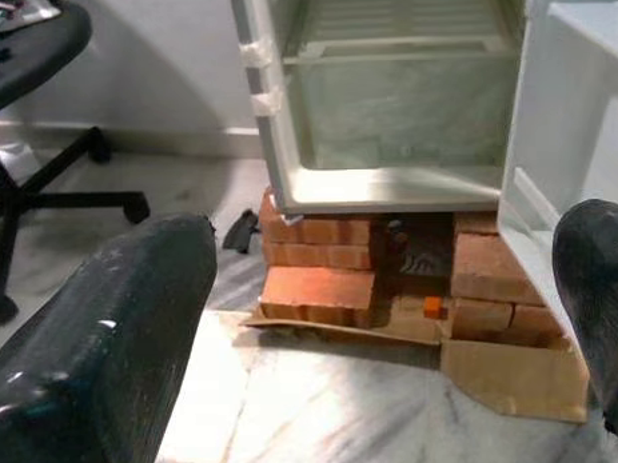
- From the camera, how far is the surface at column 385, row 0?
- 88.7 centimeters
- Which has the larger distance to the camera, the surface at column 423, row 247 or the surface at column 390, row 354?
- the surface at column 423, row 247
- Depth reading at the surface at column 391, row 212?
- 99.0 centimeters
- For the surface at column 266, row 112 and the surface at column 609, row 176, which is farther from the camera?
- the surface at column 266, row 112
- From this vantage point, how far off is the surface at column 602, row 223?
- 8.6 centimeters
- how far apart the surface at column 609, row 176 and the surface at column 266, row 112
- 47.0 centimeters
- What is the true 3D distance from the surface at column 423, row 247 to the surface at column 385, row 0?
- 48.7 centimeters
